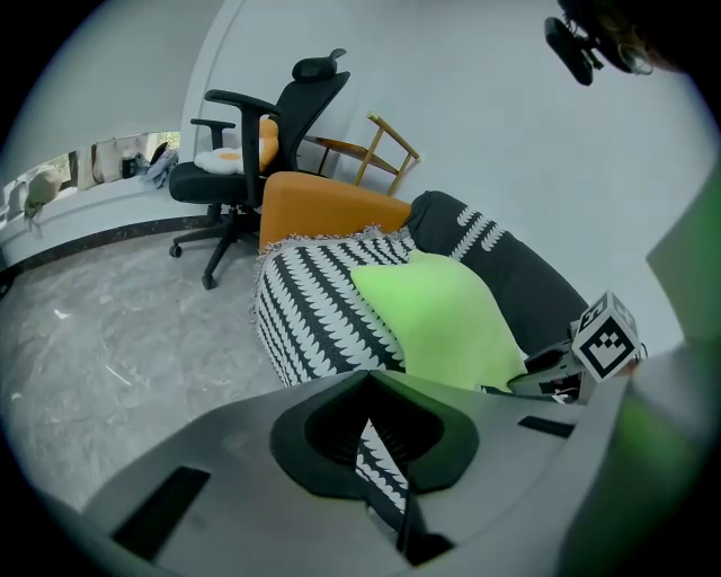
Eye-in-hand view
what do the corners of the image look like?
dark, from the fisheye lens
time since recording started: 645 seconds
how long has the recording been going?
645 seconds
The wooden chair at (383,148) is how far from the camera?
0.776m.
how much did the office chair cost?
i can't tell the chair's price from a photo.
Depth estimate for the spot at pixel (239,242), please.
0.856m.
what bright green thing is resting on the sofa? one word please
pillow
